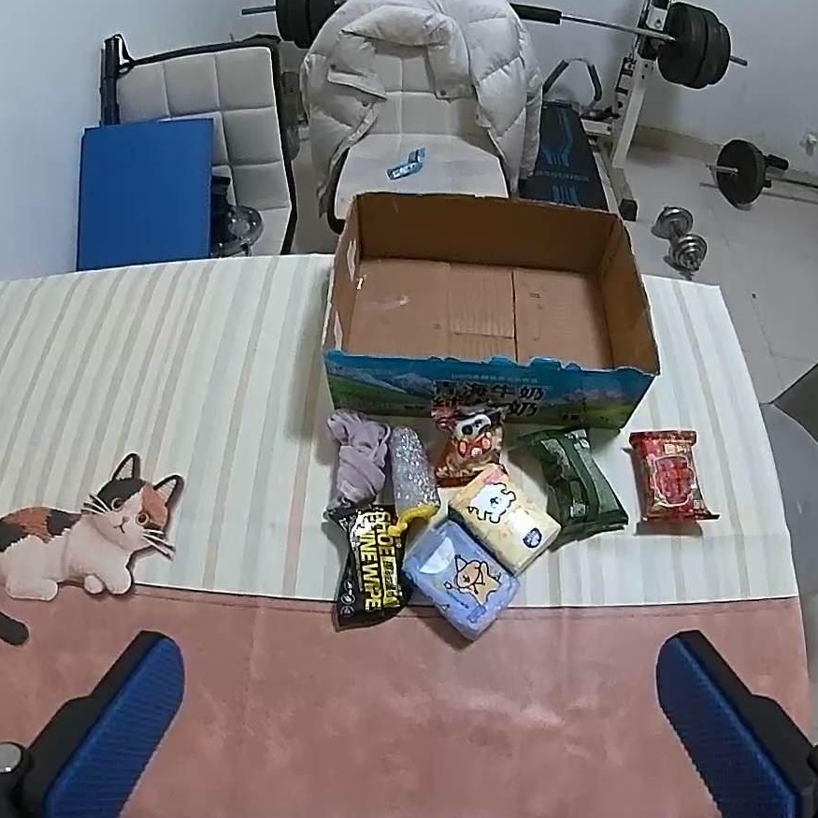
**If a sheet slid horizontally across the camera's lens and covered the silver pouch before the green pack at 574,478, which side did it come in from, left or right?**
Left

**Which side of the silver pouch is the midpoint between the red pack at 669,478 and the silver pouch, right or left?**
Right

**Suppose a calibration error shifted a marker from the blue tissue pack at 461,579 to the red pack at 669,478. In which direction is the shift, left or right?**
Right

